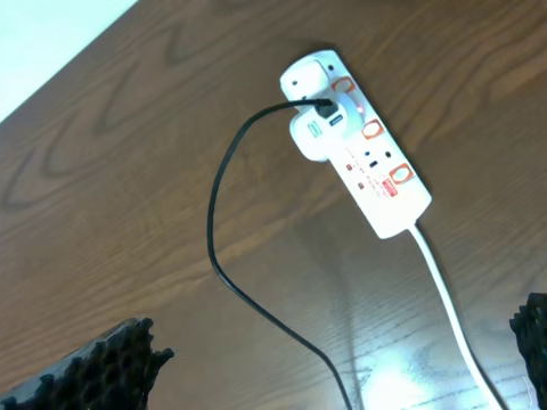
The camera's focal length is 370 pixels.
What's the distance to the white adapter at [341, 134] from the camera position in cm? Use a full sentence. The white adapter at [341, 134] sits 35.2 centimeters from the camera.
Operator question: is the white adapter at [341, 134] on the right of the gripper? Yes.
